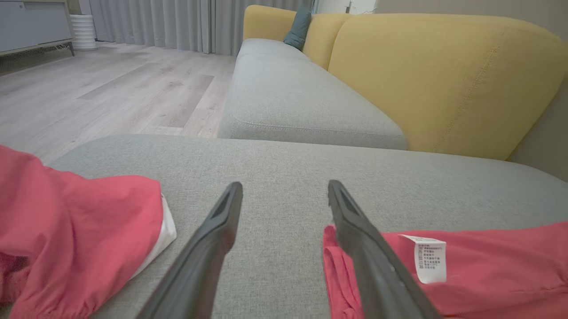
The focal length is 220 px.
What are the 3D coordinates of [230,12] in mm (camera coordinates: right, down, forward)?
(-763, -2224, 2997)

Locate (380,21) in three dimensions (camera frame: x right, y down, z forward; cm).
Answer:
(43.7, -67.9, 96.3)

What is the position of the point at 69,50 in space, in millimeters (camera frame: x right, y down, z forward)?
(-2412, -1342, 2280)

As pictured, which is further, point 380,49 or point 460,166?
point 380,49

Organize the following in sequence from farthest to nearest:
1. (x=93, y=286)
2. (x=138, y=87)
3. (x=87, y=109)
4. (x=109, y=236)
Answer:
(x=138, y=87)
(x=87, y=109)
(x=109, y=236)
(x=93, y=286)

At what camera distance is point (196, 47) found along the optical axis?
3.159 metres

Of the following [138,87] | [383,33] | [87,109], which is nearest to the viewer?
[383,33]

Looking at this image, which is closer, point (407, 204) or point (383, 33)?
point (407, 204)

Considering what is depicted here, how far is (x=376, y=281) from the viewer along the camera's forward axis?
64mm

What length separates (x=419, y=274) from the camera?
0.564 feet

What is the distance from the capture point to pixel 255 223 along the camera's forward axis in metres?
0.230

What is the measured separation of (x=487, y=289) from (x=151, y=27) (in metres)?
4.041

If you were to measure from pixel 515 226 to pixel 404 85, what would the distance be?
59.4cm

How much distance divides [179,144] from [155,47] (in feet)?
11.620

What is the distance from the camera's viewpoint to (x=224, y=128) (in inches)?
23.22

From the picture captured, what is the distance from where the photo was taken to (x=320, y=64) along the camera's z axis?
62.96 inches

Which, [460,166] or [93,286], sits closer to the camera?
[93,286]

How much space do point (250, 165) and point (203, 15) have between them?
3525 mm

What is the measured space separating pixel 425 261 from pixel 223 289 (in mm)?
166

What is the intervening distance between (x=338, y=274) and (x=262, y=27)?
2.784 metres

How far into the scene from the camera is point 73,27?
7.107 ft

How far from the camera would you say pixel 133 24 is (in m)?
2.896

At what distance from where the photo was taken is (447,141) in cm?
60.6
